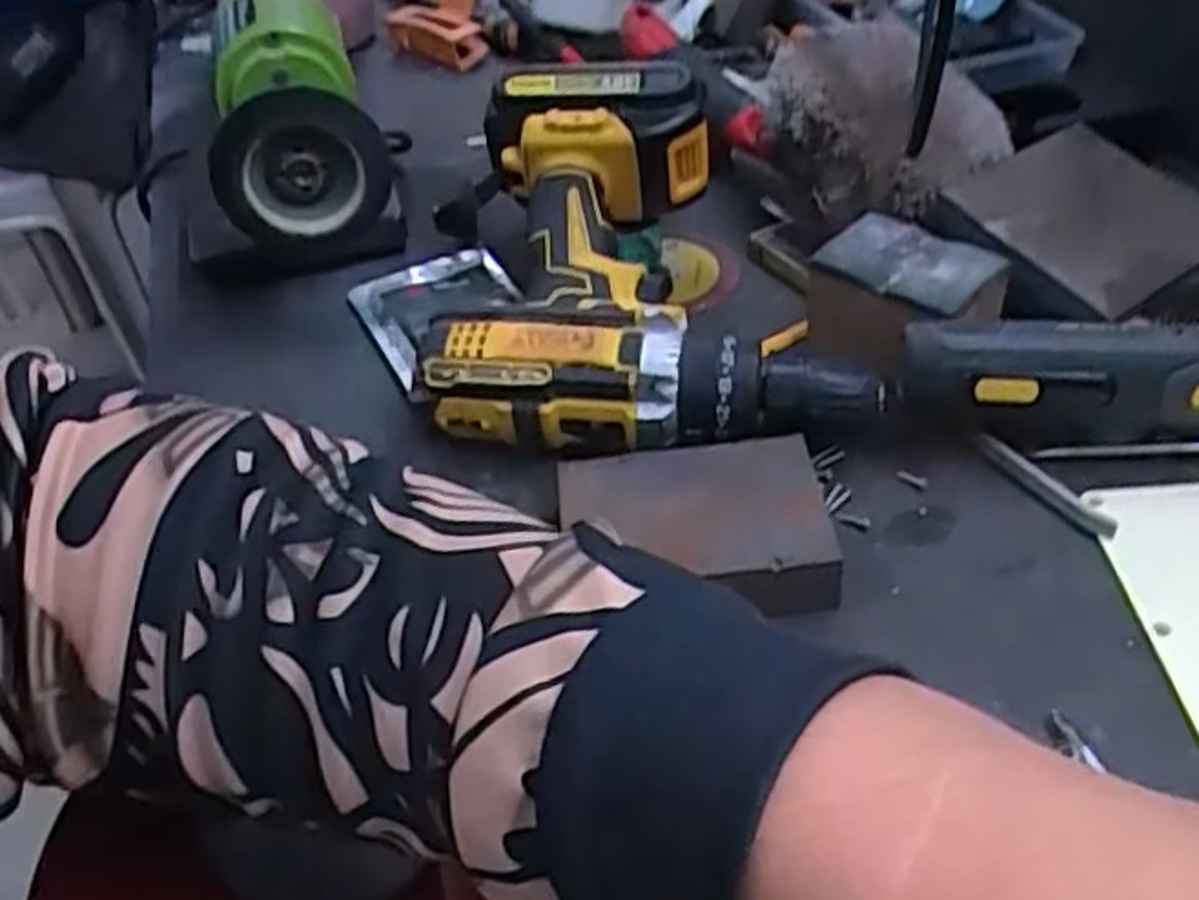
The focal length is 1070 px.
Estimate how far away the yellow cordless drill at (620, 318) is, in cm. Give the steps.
Opposite edges: (416, 384), (885, 387)
True size ≈ 21.7 cm
Apparent size = √((885 - 416)² + (387 - 384)²) = 469 px
Depth = focal length · true size / apparent size = 1070 · 21.7 / 469 = 49.5 cm
